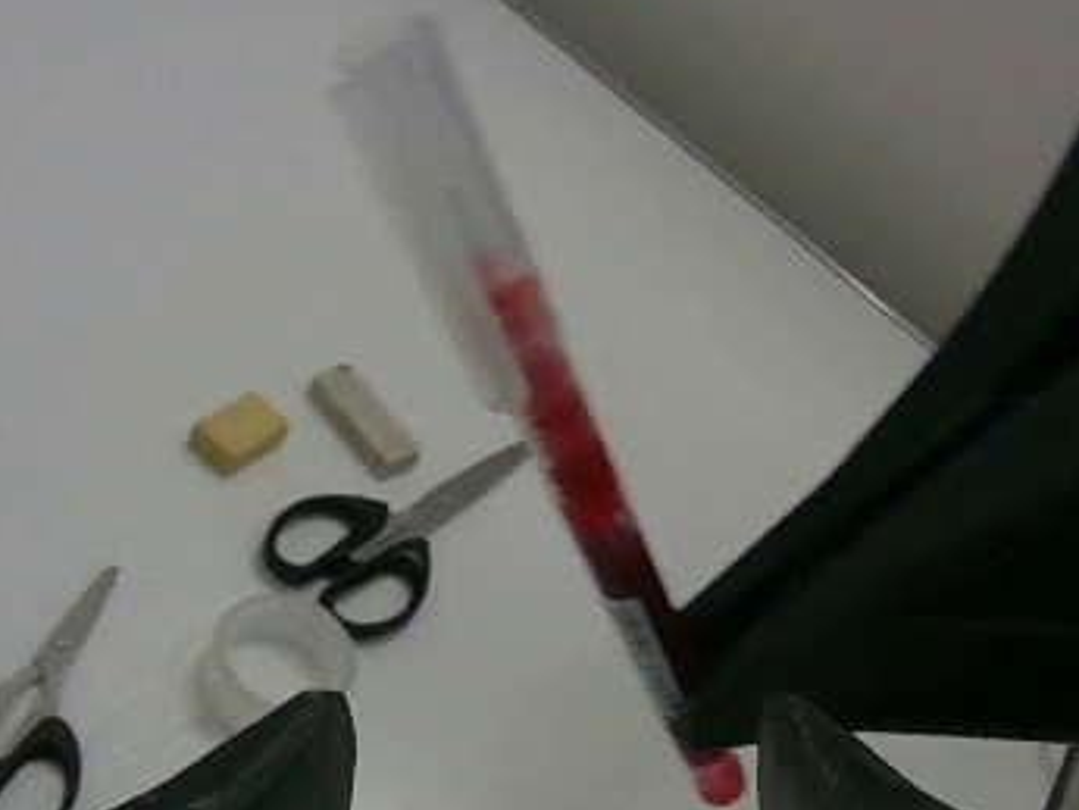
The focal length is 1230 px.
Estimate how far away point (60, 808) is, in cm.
36.7
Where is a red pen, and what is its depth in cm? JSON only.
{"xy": [530, 386], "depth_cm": 14.9}
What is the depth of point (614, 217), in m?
0.704
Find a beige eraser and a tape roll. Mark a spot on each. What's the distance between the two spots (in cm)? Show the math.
Beige eraser: pixel (245, 426), depth: about 47.6 cm
Tape roll: pixel (279, 620), depth: about 44.1 cm
Gap across the image: about 7.8 cm
Depth gap = 47.6 - 44.1 = 3.5 cm
Total distance = sqrt(gap across the image^2 + depth gap^2) = sqrt(7.8^2 + 3.5^2) = 8.5 cm
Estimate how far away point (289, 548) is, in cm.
46.4
